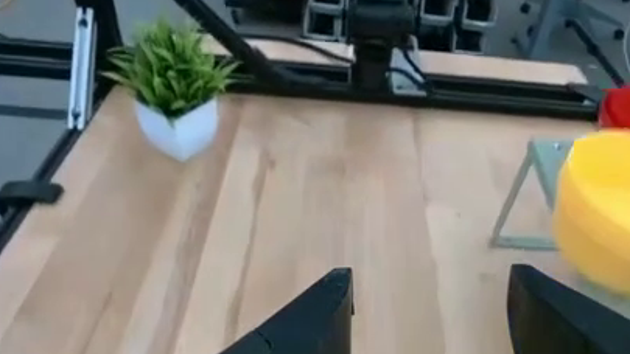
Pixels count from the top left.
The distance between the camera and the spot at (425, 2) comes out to 90 inches.
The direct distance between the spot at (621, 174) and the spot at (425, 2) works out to 84 inches.
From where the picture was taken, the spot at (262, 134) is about 27 inches away.
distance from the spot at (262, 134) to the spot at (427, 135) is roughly 9 inches
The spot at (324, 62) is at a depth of 32 inches.
